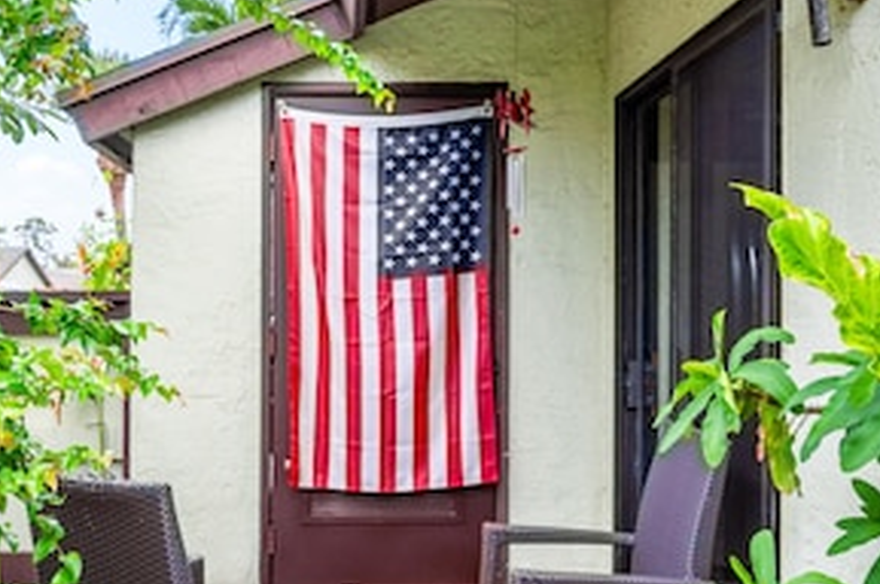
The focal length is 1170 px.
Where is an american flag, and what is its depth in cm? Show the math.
Position in the image: (388, 299)
Edges: (382, 117), (394, 491)
Size in the image = sqrt((394 - 382)^2 + (491 - 117)^2) = 374 px
Actual size: about 145.1 cm
Distance from the camera = focal length * actual size / size in the image = 1170 * 145.1 / 374 = 453.9 cm
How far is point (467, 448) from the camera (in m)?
4.590
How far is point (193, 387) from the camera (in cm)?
455.1
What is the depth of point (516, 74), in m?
4.551
